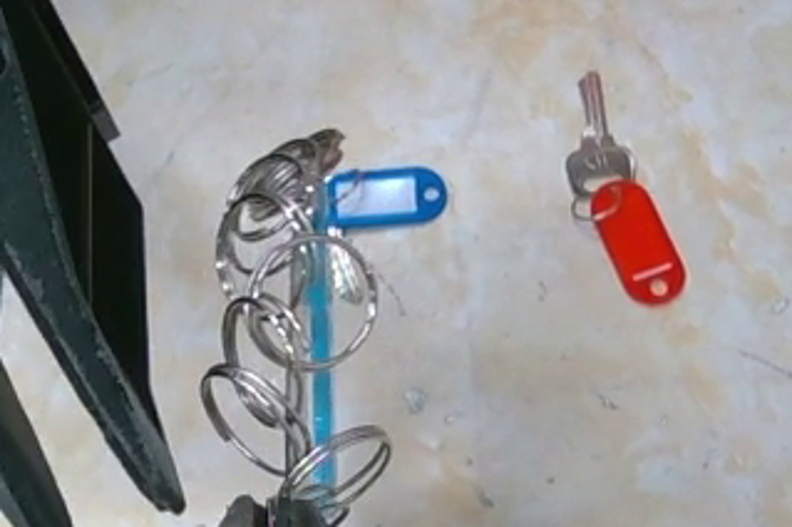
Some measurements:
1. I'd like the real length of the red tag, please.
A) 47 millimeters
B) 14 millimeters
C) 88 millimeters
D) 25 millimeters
A)
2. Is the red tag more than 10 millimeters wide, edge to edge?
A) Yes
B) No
A)
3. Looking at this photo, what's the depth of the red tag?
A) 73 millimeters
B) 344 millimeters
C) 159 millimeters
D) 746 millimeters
B)
